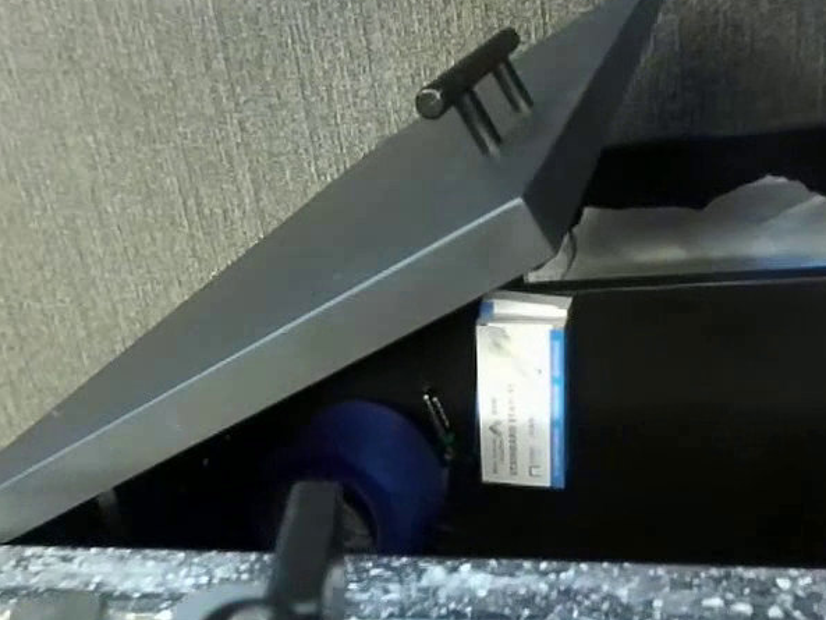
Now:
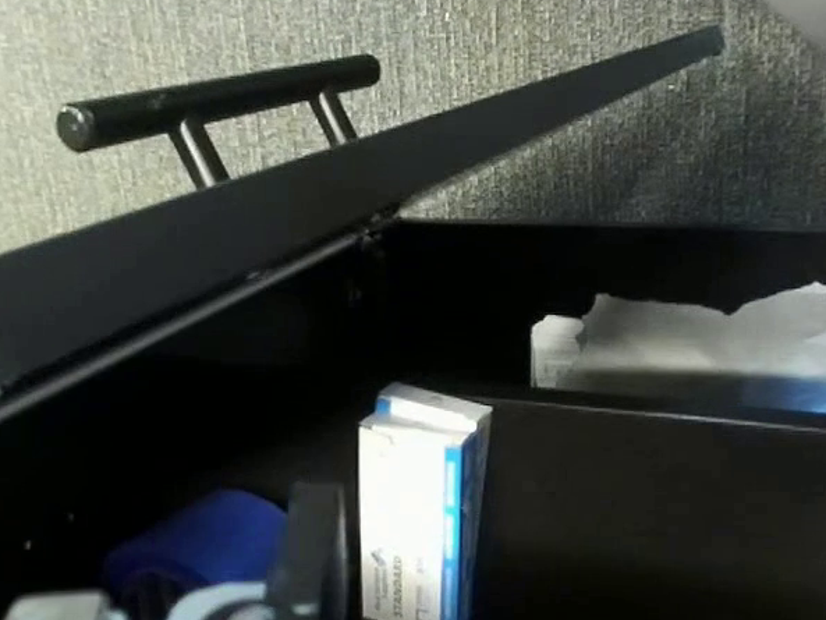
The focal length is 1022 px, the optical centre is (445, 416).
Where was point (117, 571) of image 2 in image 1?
[272, 475]
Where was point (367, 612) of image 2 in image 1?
[486, 476]
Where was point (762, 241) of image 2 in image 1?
[717, 147]
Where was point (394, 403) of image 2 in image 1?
[497, 304]
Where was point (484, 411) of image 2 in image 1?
[567, 301]
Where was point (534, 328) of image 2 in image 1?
hidden
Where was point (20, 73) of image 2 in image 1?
out of view
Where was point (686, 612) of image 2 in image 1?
[738, 434]
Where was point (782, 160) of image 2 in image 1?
[713, 77]
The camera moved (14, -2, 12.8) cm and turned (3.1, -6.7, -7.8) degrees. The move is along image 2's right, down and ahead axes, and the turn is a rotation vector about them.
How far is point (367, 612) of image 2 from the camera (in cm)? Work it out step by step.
Match in image 1: (486, 476)
Lens distortion: small
Corrected for the turn = (486, 476) rotated by (-3.1, 6.7, 7.8) degrees = (594, 546)
Disparity in x = 594 - 367 = 227 px
Pixels from centre = 594 - 445 = 149 px
Depth = (focal length · move right - pixels from centre · move ahead) / disparity = (1022 · 14 - 149 · 12.8) / 227 = (14308 - 1907.2) / 227 = 12400.8 / 227 = 54.6 cm
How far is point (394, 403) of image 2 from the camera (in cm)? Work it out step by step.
Match in image 1: (497, 304)
Lens distortion: small
Corrected for the turn = (497, 304) rotated by (-3.1, 6.7, 7.8) degrees = (628, 375)
Disparity in x = 628 - 394 = 234 px
Pixels from centre = 628 - 445 = 183 px
Depth = (focal length · move right - pixels from centre · move ahead) / disparity = (1022 · 14 - 183 · 12.8) / 234 = (14308 - 2342.4) / 234 = 11965.6 / 234 = 51.1 cm
